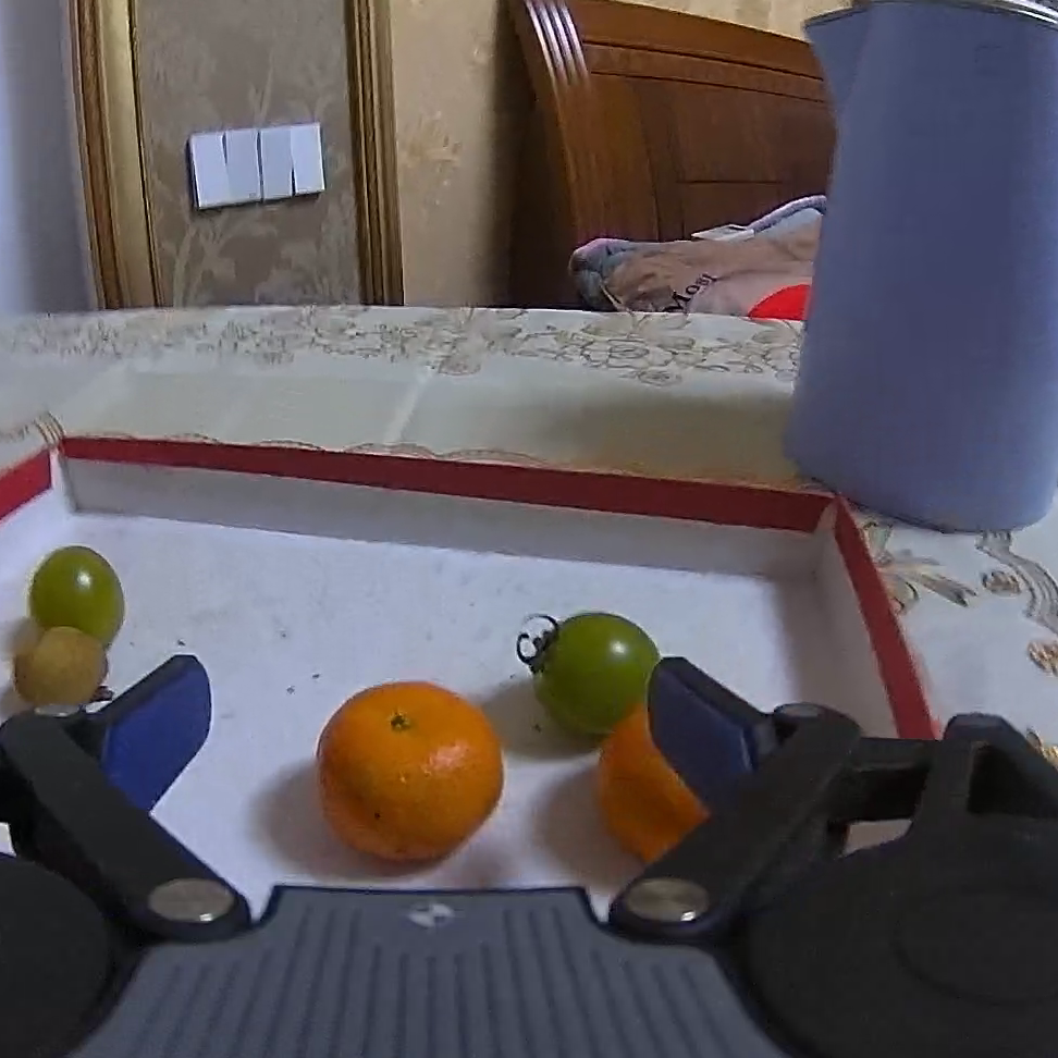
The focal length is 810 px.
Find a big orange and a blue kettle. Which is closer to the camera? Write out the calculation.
Big orange: pixel (406, 755), depth ≈ 16.6 cm
Blue kettle: pixel (950, 337), depth ≈ 28.1 cm
Compare the depths: 16.6 < 28.1
Answer: big orange
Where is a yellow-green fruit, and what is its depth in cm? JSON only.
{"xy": [61, 666], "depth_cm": 21.2}
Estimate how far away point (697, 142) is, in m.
1.252
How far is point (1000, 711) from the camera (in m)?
0.198
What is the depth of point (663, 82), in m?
1.196
